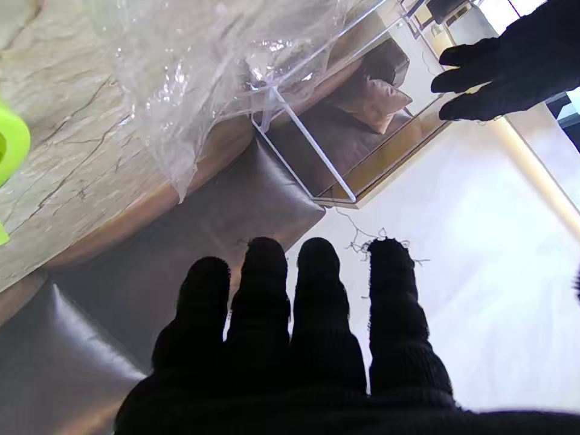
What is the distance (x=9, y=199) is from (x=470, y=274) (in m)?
0.871

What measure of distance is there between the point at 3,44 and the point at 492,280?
962 mm

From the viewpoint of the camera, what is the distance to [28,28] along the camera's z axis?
0.423 feet

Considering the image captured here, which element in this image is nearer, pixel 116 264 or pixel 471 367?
pixel 116 264

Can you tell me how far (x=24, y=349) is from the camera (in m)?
0.425

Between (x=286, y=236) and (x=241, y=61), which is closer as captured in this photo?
(x=241, y=61)

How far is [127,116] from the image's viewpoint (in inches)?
10.06

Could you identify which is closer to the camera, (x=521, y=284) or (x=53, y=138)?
(x=53, y=138)

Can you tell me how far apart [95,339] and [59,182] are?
0.262 metres

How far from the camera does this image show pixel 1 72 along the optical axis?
5.44 inches

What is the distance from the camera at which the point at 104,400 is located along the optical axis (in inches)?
16.78

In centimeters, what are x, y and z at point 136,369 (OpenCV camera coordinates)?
(-20.4, 20.3, 44.9)

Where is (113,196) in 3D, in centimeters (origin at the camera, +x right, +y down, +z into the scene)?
(-22.0, -2.6, 42.1)

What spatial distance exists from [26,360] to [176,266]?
0.207 metres

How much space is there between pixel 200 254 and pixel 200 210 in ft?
0.249

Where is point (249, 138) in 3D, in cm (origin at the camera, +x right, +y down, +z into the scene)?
(-7.7, -15.5, 64.9)

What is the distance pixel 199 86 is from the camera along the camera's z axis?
242mm

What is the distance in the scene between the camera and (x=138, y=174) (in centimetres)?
40.9

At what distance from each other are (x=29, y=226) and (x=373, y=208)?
623mm

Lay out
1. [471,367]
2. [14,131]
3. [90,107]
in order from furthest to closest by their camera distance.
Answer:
[471,367]
[90,107]
[14,131]

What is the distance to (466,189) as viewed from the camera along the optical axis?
874 millimetres

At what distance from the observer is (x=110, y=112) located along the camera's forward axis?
232mm

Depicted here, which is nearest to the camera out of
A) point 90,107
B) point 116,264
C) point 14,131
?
point 14,131
